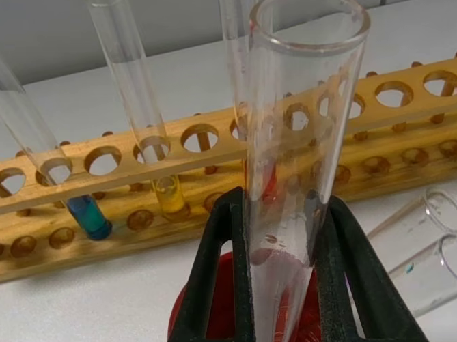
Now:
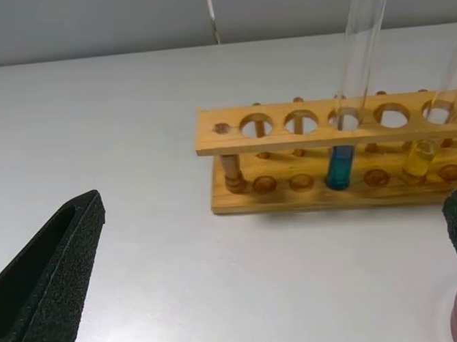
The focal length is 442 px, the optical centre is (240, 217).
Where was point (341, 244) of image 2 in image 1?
[107, 299]
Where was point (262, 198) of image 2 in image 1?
[20, 262]
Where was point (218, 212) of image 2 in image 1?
out of view
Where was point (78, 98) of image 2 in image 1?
out of view
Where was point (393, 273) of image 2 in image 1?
[159, 323]
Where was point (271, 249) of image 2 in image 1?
[33, 318]
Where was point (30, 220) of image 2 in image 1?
out of view
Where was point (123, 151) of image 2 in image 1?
out of view
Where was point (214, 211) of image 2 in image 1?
out of view
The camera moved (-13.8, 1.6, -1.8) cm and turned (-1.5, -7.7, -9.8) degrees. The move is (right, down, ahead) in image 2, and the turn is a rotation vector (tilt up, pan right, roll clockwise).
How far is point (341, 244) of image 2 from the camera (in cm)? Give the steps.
Match in image 1: (107, 299)
Lens distortion: small
Corrected for the turn = (107, 299) rotated by (1.5, 7.7, 9.8) degrees = (159, 267)
Parallax in x = 159 - 341 = -182 px
Pixels from centre = 159 - 240 = -81 px
Depth = (focal length * move right - pixels from centre * move ahead) / parallax = (442 * (-13.8) - (-81) * (-1.8)) / (-182) = (-6099.6 - 145.8) / (-182) = -6245.4 / (-182) = 34.3 cm
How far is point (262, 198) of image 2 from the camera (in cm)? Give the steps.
Match in image 1: (20, 262)
Lens distortion: small
Corrected for the turn = (20, 262) rotated by (1.5, 7.7, 9.8) degrees = (87, 217)
Parallax in x = 87 - 262 = -175 px
Pixels from centre = 87 - 240 = -153 px
Depth = (focal length * move right - pixels from centre * move ahead) / parallax = (442 * (-13.8) - (-153) * (-1.8)) / (-175) = (-6099.6 - 275.4) / (-175) = -6375 / (-175) = 36.4 cm
